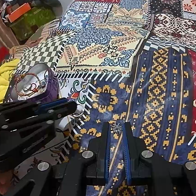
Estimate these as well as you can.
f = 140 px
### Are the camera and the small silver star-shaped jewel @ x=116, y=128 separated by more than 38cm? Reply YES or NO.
NO

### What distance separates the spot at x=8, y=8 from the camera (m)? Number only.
1.199

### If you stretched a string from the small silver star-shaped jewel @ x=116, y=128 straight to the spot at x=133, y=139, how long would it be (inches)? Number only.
3.8

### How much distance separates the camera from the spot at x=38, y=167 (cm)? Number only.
6.9

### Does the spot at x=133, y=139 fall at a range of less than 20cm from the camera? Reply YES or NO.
YES

